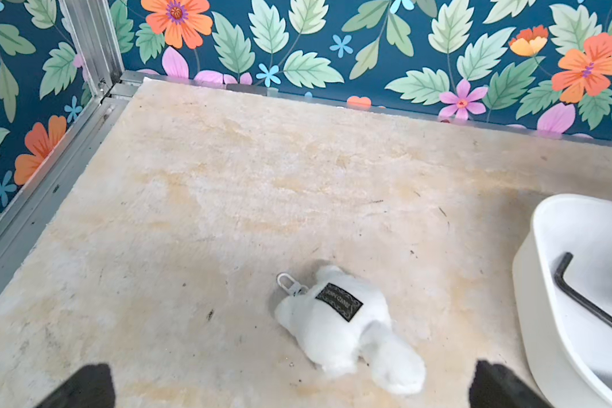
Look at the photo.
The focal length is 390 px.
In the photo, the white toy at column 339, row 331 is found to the right of the gripper.
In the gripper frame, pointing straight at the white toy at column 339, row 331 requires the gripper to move down.
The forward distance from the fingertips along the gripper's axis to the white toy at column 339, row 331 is 12 centimetres.
